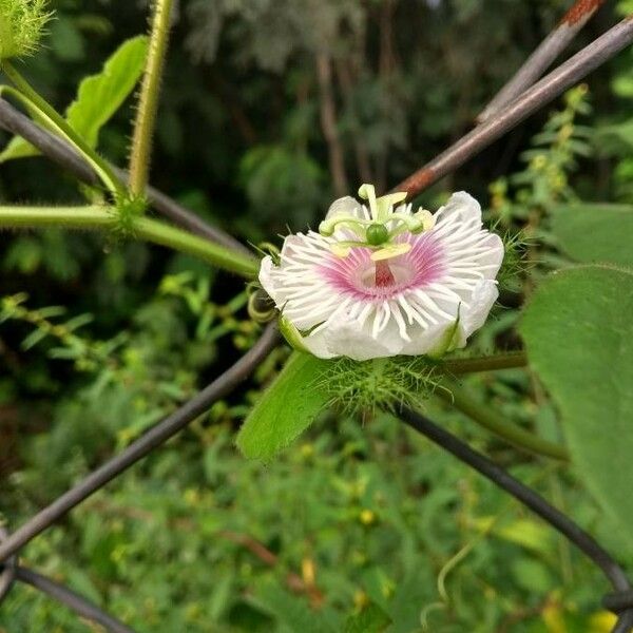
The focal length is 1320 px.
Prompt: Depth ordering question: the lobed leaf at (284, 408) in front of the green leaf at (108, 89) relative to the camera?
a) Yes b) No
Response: a

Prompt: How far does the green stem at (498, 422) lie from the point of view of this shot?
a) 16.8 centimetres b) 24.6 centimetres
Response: b

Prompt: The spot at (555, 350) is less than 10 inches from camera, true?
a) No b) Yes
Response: b

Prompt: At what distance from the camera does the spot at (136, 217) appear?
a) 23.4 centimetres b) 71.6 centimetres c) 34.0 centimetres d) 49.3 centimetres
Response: a

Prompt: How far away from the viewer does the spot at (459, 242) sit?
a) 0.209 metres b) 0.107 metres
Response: a

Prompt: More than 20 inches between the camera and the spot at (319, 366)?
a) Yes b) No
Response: b

